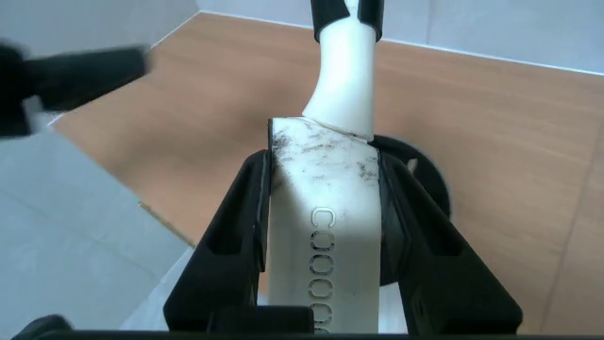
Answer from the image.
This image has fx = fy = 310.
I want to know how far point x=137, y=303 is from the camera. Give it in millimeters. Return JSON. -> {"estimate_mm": 1226}
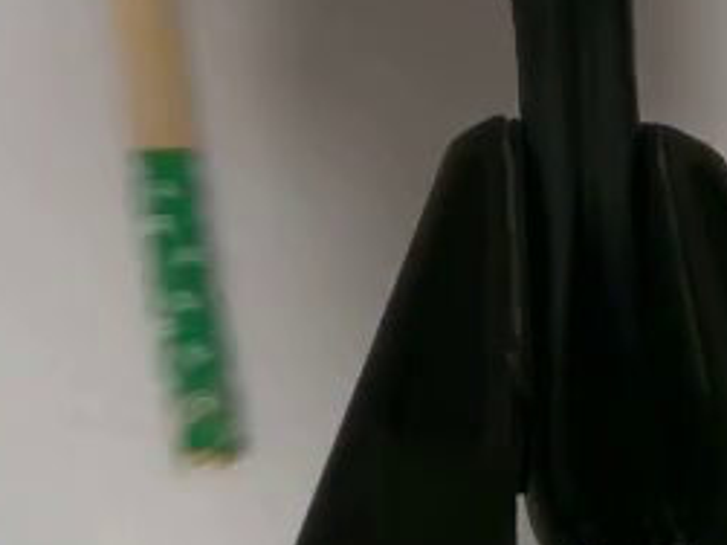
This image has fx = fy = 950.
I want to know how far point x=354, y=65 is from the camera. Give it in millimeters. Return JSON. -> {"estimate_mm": 226}
